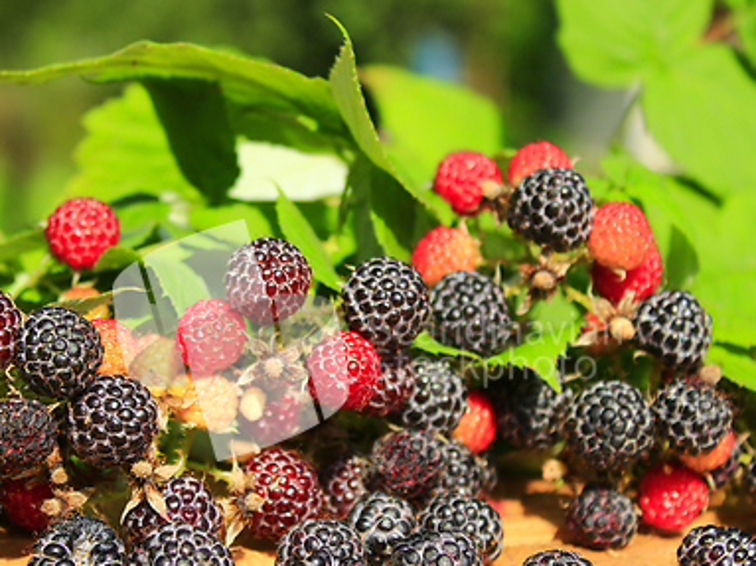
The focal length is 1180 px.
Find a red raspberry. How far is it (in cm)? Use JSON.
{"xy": [279, 494], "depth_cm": 19.1}
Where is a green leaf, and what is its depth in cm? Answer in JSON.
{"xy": [198, 66], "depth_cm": 22.1}
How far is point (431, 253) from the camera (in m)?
0.212
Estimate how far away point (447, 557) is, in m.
0.177
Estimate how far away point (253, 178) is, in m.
0.275
